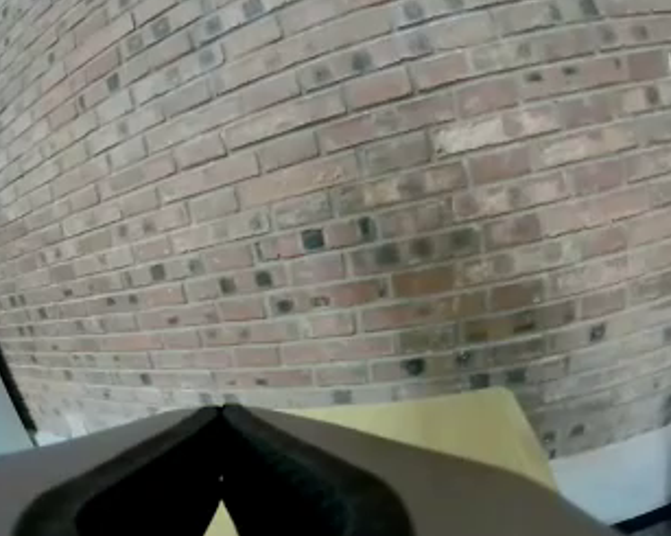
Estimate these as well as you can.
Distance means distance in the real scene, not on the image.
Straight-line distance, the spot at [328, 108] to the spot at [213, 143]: 23.7 cm.
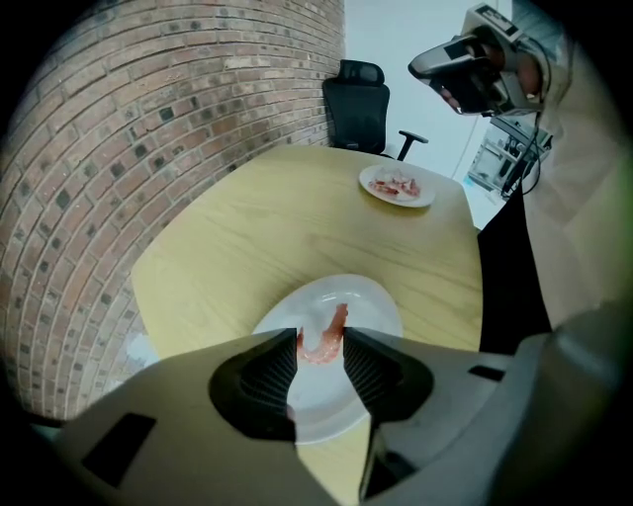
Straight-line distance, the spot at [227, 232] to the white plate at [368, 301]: 23.5 cm.
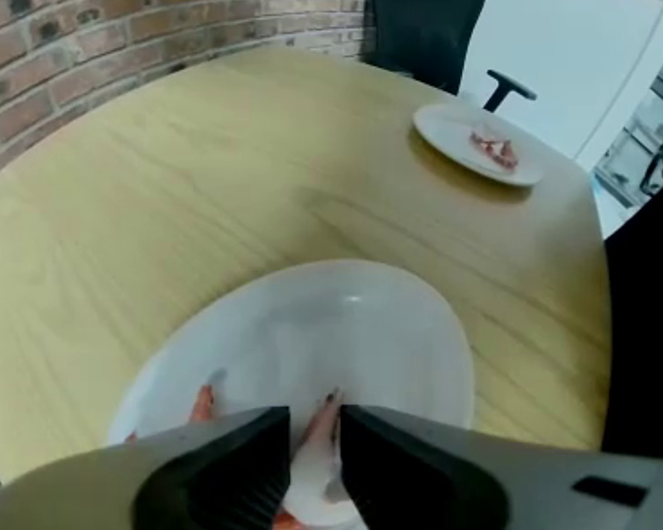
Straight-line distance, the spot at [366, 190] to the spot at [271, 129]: 11.7 cm.
